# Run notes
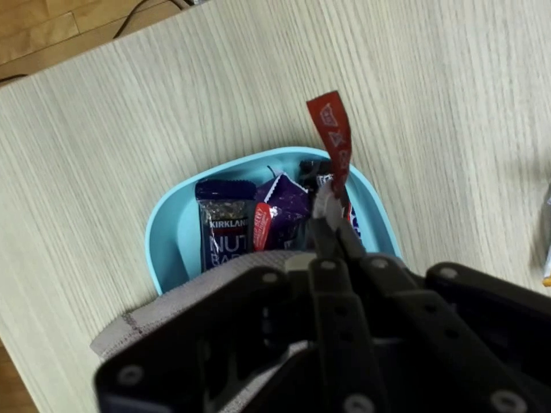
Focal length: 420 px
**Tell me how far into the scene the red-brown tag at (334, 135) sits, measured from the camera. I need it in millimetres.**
173

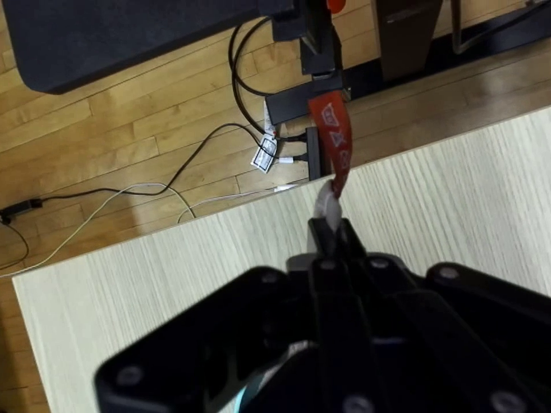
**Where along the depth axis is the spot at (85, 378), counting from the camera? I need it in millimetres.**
392

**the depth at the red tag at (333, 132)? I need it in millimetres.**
175

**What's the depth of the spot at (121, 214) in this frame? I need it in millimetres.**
1208

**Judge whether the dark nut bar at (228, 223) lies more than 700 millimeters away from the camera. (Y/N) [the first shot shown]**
N

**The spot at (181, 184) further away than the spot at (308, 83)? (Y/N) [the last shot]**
Y

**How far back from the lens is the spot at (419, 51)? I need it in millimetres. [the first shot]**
291

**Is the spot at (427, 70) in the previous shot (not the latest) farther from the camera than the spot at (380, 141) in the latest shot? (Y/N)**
N

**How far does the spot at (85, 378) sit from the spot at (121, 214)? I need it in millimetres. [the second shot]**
871

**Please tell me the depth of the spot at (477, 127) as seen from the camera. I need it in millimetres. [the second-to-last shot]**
299

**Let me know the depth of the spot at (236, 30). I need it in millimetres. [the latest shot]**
1079

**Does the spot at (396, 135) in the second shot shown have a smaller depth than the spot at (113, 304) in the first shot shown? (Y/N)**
N

